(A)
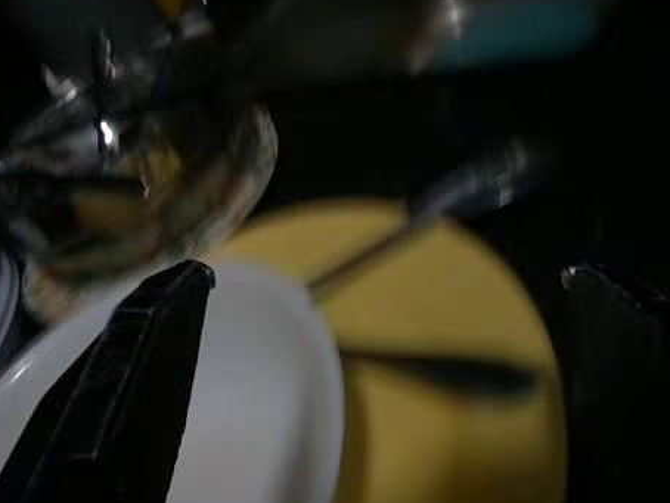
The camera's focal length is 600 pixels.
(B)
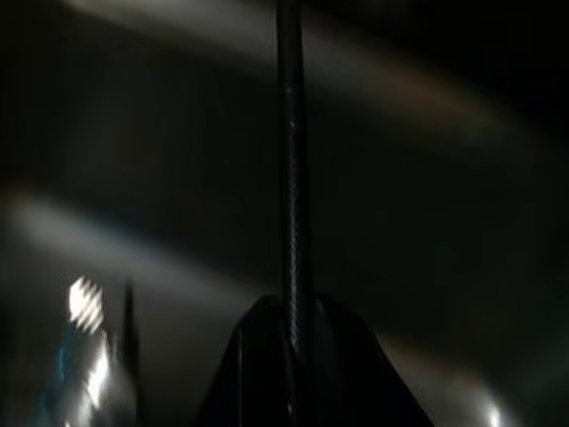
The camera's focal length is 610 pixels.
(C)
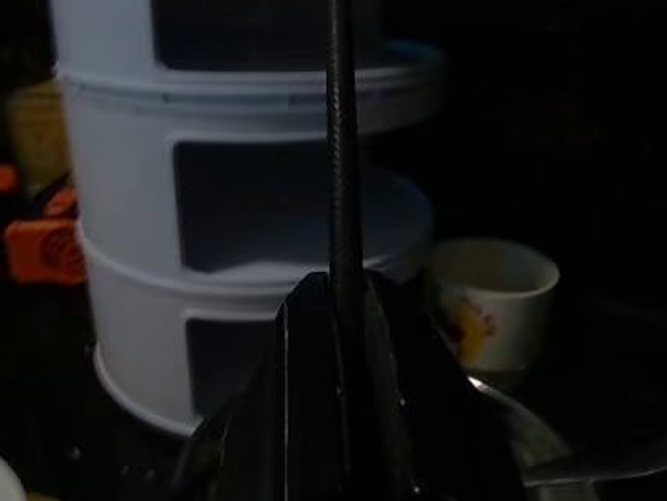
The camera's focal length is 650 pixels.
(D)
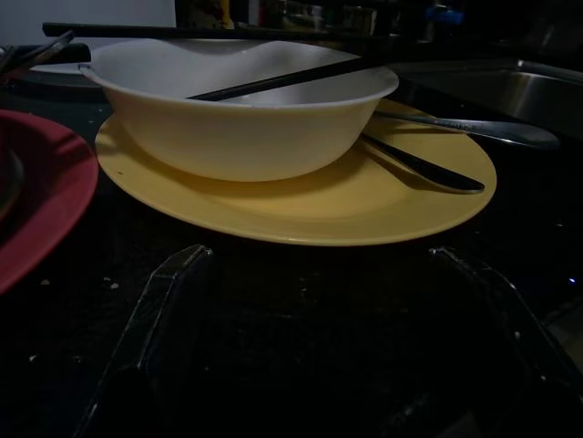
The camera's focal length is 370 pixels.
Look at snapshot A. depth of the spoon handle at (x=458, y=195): 242mm.
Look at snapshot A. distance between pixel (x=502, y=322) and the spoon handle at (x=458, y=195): 67mm.
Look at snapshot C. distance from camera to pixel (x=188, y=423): 403mm.
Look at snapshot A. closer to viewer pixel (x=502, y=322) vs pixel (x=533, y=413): Pixel (x=533, y=413).
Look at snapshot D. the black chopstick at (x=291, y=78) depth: 223mm.
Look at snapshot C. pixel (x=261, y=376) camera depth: 80mm.
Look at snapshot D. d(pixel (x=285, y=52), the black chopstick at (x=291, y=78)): 36mm.
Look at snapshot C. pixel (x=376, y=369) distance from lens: 83mm.
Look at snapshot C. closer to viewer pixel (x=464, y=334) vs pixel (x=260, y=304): Pixel (x=260, y=304).
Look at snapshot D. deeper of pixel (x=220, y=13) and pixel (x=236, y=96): Pixel (x=220, y=13).
